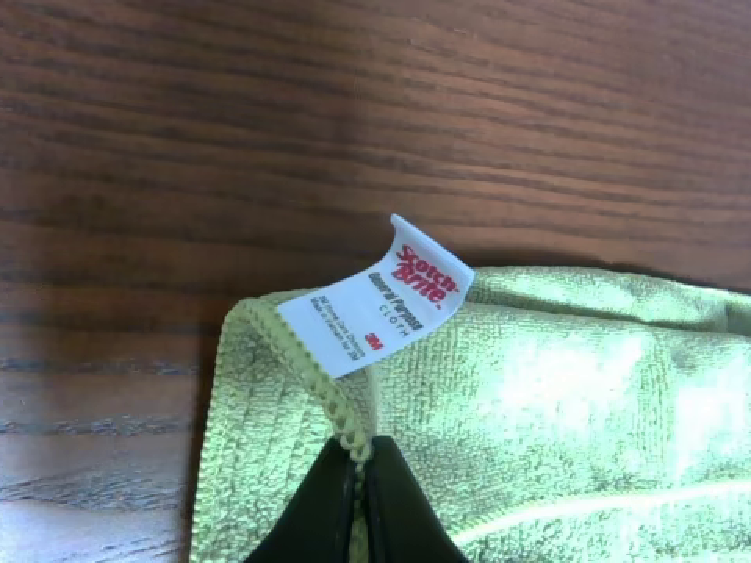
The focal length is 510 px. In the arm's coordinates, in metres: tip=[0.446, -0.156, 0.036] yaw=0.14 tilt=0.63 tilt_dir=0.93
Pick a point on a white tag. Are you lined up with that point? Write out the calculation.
White tag: pixel (362, 318)
Spot straight below the gripper: (285, 411)
Error right in the picture ≈ 0.017 m
Error up in the picture ≈ 0.024 m
Picture right, in the arm's axes = (cos(yaw), sin(yaw)) = (cos(0.14), sin(0.14)) = (0.990, 0.140)
Picture up, in the arm's axes = (-sin(yaw), cos(yaw)) = (-0.140, 0.990)
Move = error right × picture right + error up × picture up = 0.017 × (0.990, 0.140) + 0.024 × (-0.140, 0.990) = (0.013, 0.026) m
Target = tip + move = (0.446, -0.156) + (0.013, 0.026) = (0.459, -0.130) m
Distance to move = √(0.013² + 0.026²) = 0.029 m
Lined up (within 0.02 m)? 0.029 ≥ 0.02, so no
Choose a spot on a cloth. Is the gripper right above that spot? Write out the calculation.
Cloth: pixel (615, 415)
Spot straight below the gripper: (285, 411)
Error right in the picture ≈ 0.119 m
Error up in the picture ≈ -0.015 m
Picture right, in the arm's axes = (cos(yaw), sin(yaw)) = (cos(0.14), sin(0.14)) = (0.990, 0.140)
Picture up, in the arm's axes = (-sin(yaw), cos(yaw)) = (-0.140, 0.990)
Move = error right × picture right + error up × picture up = 0.119 × (0.990, 0.140) + (-0.015) × (-0.140, 0.990) = (0.120, 0.002) m
Target = tip + move = (0.446, -0.156) + (0.120, 0.002) = (0.566, -0.154) m
Distance to move = √(0.120² + 0.002²) = 0.120 m
Lined up (within 0.02 m)? 0.120 ≥ 0.02, so no
